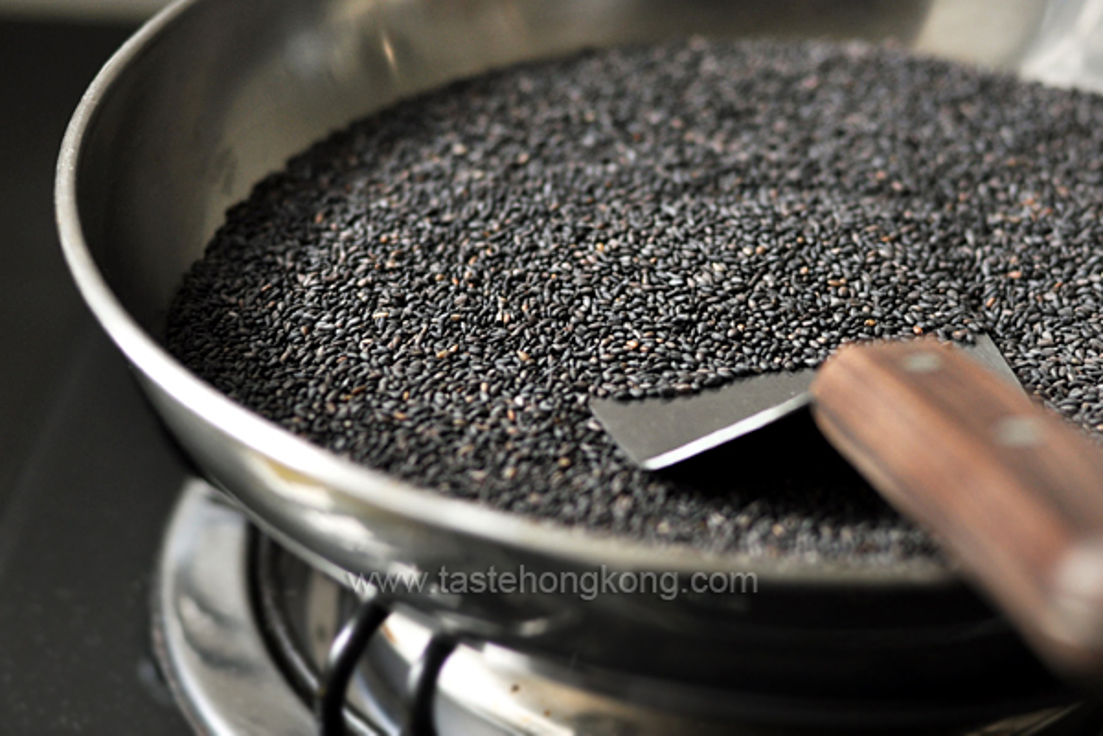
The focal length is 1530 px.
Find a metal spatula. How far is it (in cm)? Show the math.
Position in the image: (723, 413)
Edge pixels: (613, 435), (999, 354)
Size in the image = √((999 − 613)² + (435 − 354)²) = 394 px
True size ≈ 8.6 cm
Distance = focal length × true size / size in the image = 1530 × 8.6 / 394 = 33.4 cm
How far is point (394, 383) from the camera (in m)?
0.345
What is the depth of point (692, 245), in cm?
38.3
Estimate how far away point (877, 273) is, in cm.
37.7
